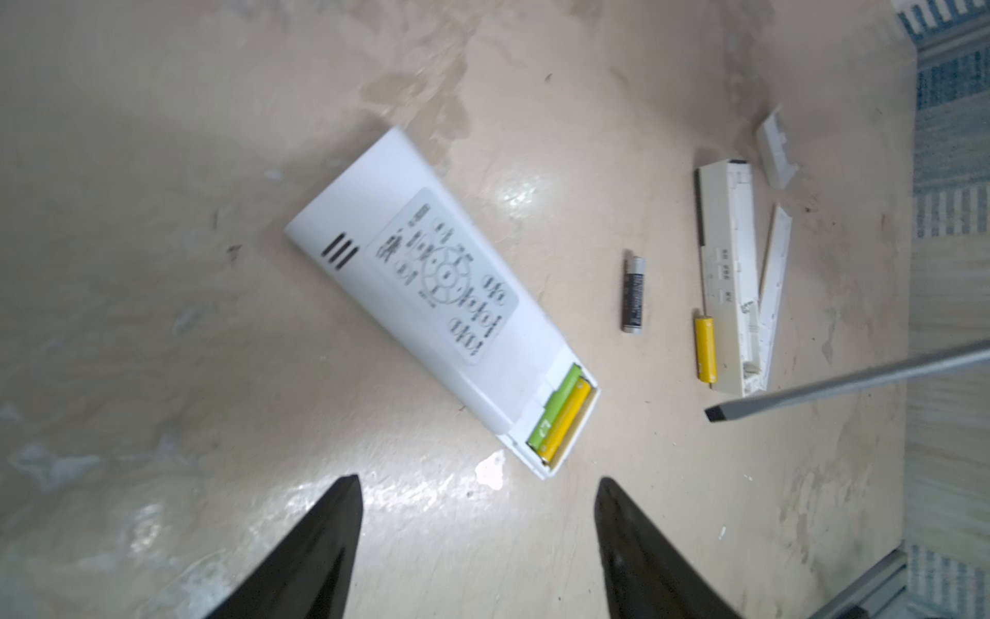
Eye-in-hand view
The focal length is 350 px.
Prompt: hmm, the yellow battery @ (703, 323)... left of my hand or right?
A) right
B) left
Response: A) right

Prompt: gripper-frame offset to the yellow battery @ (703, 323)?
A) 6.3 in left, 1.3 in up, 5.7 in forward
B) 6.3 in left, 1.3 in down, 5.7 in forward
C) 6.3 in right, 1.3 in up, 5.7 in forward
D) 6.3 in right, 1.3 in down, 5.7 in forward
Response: D) 6.3 in right, 1.3 in down, 5.7 in forward

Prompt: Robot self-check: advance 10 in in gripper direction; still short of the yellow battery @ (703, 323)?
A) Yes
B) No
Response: B) No

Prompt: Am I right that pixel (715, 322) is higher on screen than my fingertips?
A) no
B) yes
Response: B) yes

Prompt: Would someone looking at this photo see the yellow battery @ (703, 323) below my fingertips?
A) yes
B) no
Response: B) no

